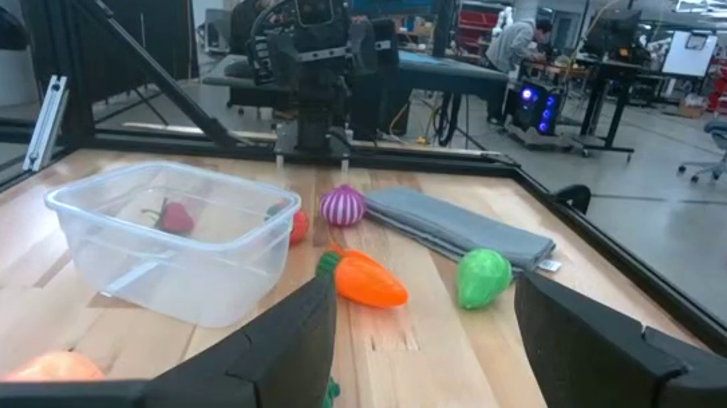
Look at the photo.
Determine the distance from the point at (x=473, y=356) to the point at (x=184, y=232). Report lengths in cm. Roughly is fine. Return JSON. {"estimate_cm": 30}
What's the depth of the point at (x=506, y=181) in this frame, in cm? Roughly is fine. Return JSON. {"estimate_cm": 77}
I want to know how far the point at (x=184, y=232) is from the camera. Report lengths in cm. Roughly is fine. Return JSON. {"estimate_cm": 44}
Find the real distance, not the image one, between the point at (x=506, y=181) and the point at (x=367, y=163). Report lengths in cm. Roughly is fine. Return JSON. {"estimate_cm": 25}
Going by depth from the camera, is the point at (x=367, y=163) the nearer one relative to the point at (x=230, y=293)? Return JSON. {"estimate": false}
